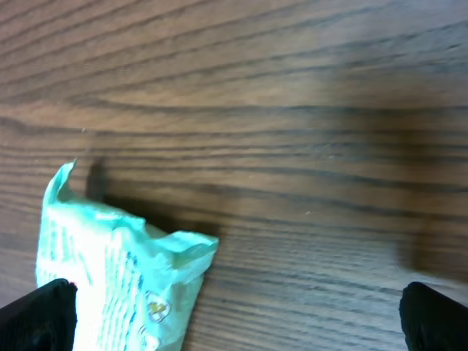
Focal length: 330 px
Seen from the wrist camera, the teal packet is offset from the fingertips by 4 centimetres left.
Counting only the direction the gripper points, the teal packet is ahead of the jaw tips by 2 centimetres.
